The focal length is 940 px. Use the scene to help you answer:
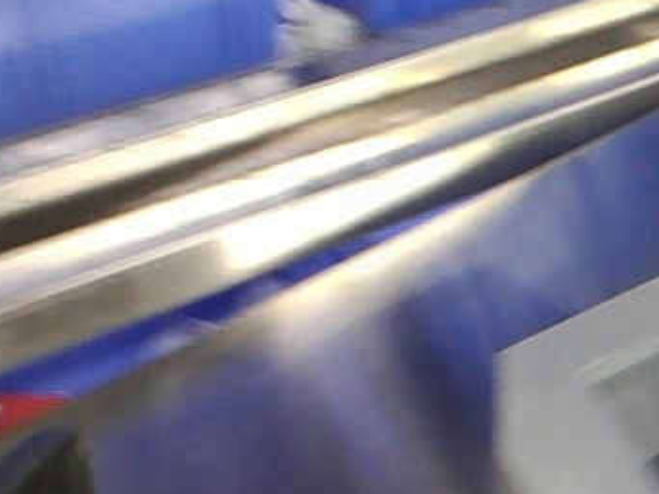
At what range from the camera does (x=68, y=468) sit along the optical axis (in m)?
0.111

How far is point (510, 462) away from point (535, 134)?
19.7cm

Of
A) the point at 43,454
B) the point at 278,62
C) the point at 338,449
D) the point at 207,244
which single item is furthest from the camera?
the point at 278,62

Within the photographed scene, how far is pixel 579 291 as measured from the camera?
444 mm

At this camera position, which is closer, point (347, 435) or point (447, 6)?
point (347, 435)

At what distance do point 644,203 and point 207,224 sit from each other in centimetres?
21.9

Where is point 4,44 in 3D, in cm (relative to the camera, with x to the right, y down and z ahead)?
(-14.3, -9.0, 43.5)

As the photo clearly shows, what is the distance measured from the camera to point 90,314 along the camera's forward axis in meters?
0.439

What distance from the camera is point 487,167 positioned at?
0.500 m

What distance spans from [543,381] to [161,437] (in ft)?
0.576

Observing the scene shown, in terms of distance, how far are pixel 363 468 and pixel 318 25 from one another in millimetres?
255

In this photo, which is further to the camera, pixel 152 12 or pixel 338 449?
pixel 152 12

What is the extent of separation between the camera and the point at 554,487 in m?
0.343

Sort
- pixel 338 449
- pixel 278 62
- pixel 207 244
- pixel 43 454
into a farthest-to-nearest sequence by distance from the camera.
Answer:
1. pixel 278 62
2. pixel 207 244
3. pixel 338 449
4. pixel 43 454

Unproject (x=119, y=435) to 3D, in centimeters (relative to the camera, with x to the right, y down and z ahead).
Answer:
(-9.1, 8.3, 42.4)

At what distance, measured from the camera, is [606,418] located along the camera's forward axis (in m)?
0.322

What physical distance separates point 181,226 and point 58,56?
9.7cm

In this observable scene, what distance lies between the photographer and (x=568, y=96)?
512mm

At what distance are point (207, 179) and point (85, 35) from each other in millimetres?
85

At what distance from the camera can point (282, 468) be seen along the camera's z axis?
400 mm

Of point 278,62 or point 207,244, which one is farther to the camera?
point 278,62

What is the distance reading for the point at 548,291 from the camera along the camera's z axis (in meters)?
0.446

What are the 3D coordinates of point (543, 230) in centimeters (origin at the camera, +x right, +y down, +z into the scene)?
(10.8, -0.8, 47.2)
